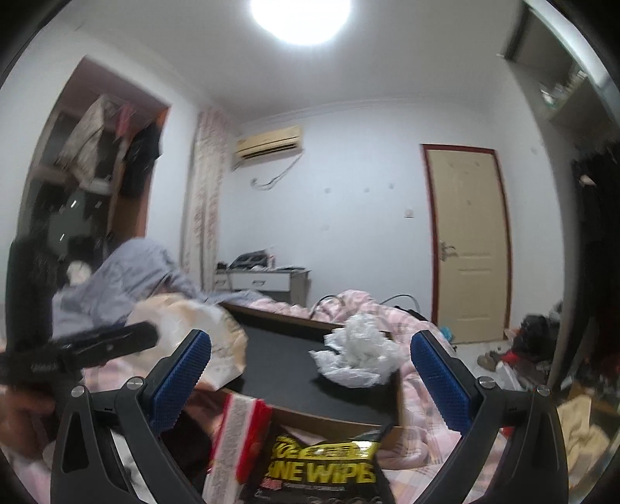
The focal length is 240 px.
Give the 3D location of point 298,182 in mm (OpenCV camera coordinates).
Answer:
(-112, -898, 2469)

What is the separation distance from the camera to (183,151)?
6.082ft

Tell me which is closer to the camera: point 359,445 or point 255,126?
point 359,445

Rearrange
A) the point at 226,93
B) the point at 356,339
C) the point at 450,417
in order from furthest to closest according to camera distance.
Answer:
the point at 226,93, the point at 356,339, the point at 450,417

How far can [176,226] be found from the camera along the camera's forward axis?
6.156ft

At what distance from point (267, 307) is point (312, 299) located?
63.17 inches

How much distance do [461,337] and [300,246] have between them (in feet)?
6.264

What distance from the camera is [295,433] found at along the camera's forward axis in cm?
17.2

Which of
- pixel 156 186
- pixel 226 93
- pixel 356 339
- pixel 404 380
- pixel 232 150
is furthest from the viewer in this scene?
pixel 232 150

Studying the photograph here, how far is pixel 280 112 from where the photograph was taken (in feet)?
8.136

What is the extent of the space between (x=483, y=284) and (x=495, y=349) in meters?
0.654

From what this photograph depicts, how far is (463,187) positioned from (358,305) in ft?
7.053

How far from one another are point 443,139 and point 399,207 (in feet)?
3.228

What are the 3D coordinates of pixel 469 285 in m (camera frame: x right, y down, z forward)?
(1.567, 0.188, 1.934)

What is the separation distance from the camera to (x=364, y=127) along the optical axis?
7.436ft

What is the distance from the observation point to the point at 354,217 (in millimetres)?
2297

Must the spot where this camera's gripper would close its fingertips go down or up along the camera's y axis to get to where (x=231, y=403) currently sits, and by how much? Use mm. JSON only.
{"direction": "down", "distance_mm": 62}

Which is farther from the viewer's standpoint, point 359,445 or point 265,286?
point 265,286

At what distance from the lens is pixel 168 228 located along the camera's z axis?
5.883ft

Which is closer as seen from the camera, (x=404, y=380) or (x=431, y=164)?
(x=404, y=380)

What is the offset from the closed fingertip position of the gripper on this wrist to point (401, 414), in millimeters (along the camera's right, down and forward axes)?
(90, 110, 59)

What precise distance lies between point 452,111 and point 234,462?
3.138 metres

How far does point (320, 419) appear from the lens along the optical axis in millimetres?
174

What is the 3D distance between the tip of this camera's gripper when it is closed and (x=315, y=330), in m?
0.281

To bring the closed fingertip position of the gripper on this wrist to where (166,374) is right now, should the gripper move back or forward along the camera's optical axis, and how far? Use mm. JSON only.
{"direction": "back", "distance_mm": 57}

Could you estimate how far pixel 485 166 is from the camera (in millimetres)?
1845

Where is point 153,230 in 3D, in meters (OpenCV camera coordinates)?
(-1.270, -0.285, 1.642)
